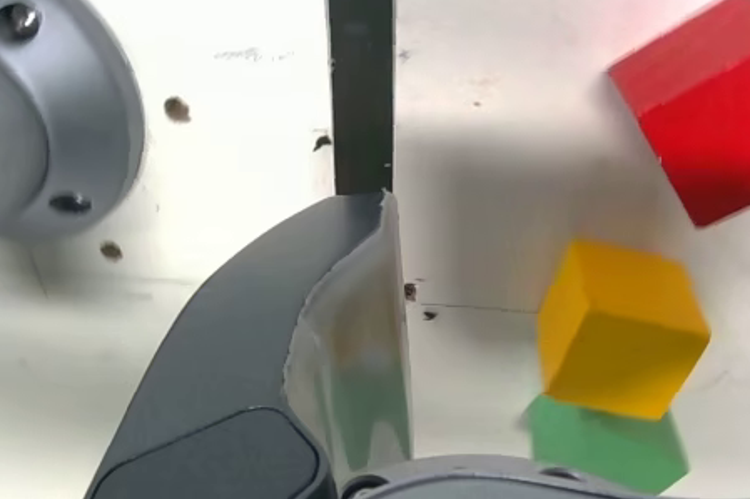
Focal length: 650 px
Q1. Any idea how wide the yellow cube at x=622, y=324 is? Round it.
A1. 6 centimetres.

Q2. What's the camera's distance to the green cube at x=630, y=451? Round it.
A2. 23 centimetres.

